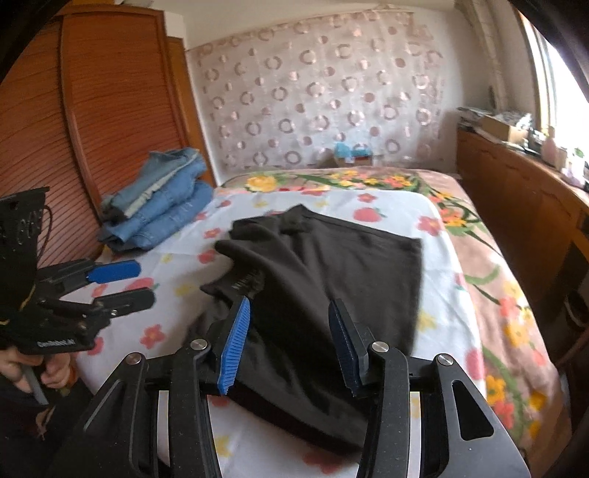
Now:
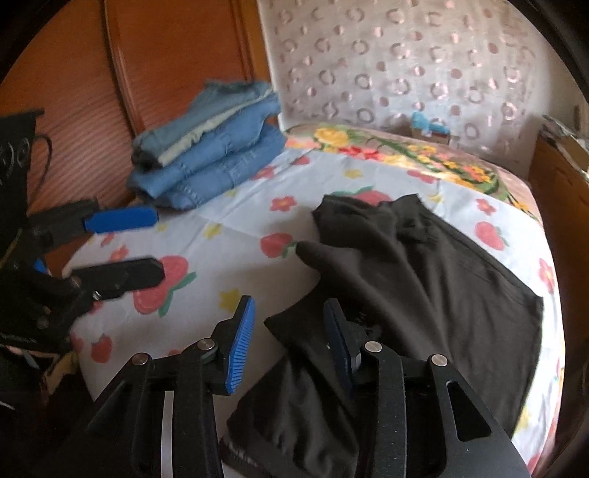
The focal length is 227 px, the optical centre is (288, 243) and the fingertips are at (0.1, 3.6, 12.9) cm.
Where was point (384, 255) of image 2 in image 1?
[268, 240]
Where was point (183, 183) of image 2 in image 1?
[143, 229]
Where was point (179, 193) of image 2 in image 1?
[141, 237]
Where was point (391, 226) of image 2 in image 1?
[274, 225]
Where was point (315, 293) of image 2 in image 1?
[232, 271]
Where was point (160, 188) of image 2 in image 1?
[127, 234]
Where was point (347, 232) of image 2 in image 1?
[246, 234]
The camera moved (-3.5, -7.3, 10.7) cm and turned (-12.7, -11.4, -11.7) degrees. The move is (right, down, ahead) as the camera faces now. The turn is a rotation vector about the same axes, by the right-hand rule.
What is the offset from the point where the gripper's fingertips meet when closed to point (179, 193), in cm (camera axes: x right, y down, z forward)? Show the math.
In image 1: (141, 237)
Lens distortion: too large to triangulate
Estimated depth ≈ 26.4 cm
Right of the camera ≈ -14.1 cm
Down from the camera ≈ -6.5 cm
From the fingertips = (right, down, depth) − fingertips = (-14.1, -6.5, 26.4) − (0.1, 3.6, 12.9) = (-14.2, -10.1, 13.5) cm
Between the fingers? no
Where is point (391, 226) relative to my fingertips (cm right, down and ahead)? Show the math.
In image 1: (274, 225)
Lens distortion: too large to triangulate
Estimated depth ≈ 18.2 cm
Right of the camera ≈ 8.9 cm
Down from the camera ≈ -1.5 cm
From the fingertips = (right, down, depth) − fingertips = (8.9, -1.5, 18.2) − (0.1, 3.6, 12.9) = (8.8, -5.1, 5.3) cm
Between the fingers? no
